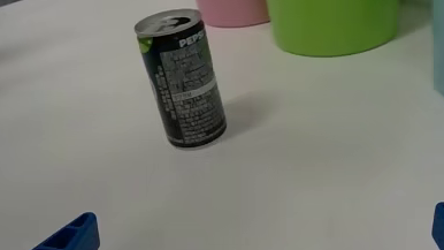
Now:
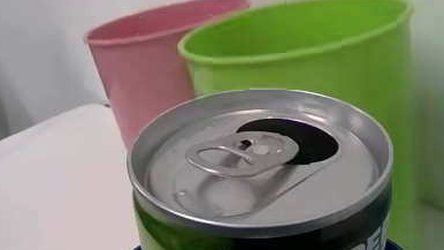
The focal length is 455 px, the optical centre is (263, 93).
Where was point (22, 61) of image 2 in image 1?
out of view
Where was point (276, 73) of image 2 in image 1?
out of view
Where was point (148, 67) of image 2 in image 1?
out of view
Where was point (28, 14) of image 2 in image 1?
out of view
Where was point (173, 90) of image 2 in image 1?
out of view
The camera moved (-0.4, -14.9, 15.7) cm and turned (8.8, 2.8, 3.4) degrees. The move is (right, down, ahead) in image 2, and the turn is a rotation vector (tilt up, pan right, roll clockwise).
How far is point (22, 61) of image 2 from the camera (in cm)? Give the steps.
Same point in image 1: out of view, so can't triangulate
Depth ≈ 119.9 cm
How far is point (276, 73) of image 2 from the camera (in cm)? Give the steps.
Same point in image 1: out of view, so can't triangulate
Depth ≈ 25.8 cm
